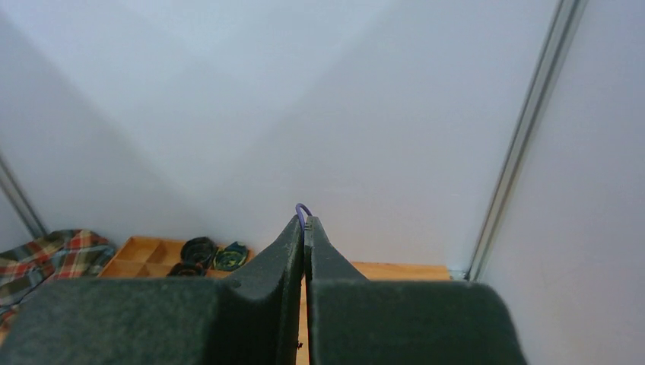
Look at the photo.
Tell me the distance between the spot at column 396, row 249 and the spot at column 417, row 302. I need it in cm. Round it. I get 88 cm.
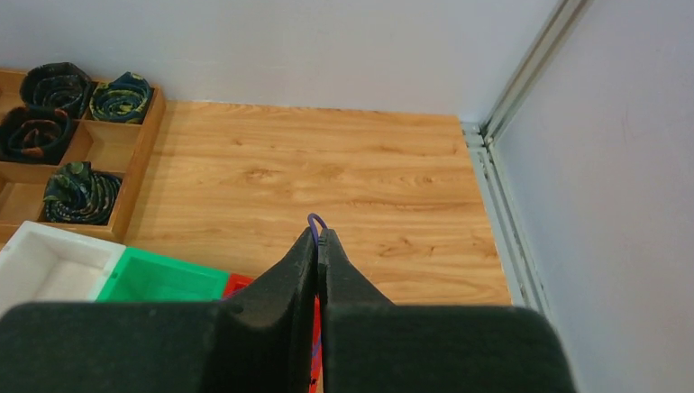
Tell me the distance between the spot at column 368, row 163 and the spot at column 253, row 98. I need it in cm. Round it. I get 23 cm.
